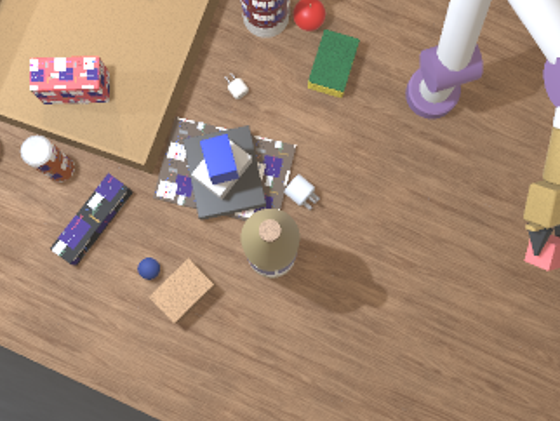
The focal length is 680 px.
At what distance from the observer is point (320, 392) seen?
120.5cm

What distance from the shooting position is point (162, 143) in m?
1.269

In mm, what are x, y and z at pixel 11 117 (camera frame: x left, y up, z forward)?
(475, 163, 1210)

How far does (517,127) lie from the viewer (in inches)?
50.68

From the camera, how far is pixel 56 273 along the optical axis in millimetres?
1238

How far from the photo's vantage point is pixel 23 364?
3.759ft

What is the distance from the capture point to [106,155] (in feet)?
4.067

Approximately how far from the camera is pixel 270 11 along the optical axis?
1.209 metres

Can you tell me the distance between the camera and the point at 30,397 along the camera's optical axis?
3.143 feet

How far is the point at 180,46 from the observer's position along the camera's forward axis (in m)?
1.309

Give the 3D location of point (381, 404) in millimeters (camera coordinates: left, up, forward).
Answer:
(-179, -344, 1202)
